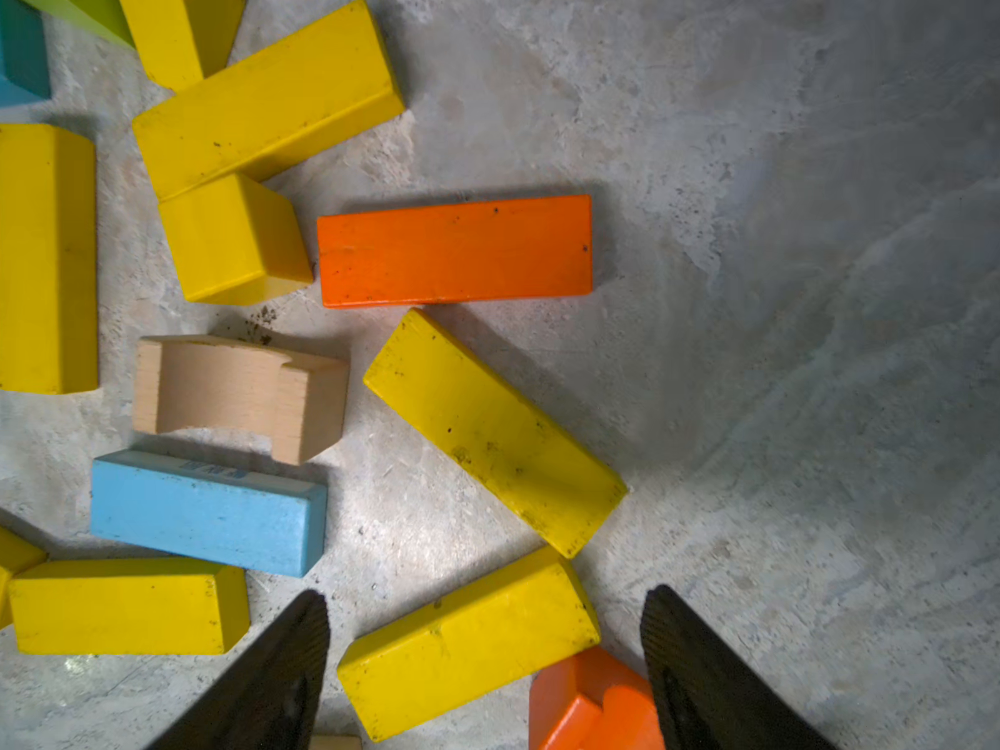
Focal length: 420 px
Question: Scanning this photo from top to bottom, which do you reach first, the orange block near (504, 248) or the yellow bar near (562, 490)?
Answer: the orange block

Question: If this image loads line by line from the bottom up, which of the yellow bar near (562, 490) or the orange block near (504, 248) appears on screen first?
Answer: the yellow bar

